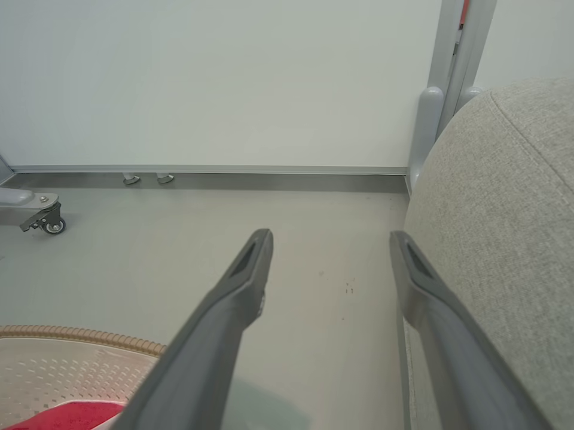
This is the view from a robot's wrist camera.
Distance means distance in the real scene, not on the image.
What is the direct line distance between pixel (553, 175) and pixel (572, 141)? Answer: About 2.6 cm.
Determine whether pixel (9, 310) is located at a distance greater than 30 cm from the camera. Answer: Yes
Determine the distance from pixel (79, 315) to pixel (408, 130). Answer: I get 63.9 cm.
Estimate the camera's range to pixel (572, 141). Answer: Somewhere near 13.5 cm.
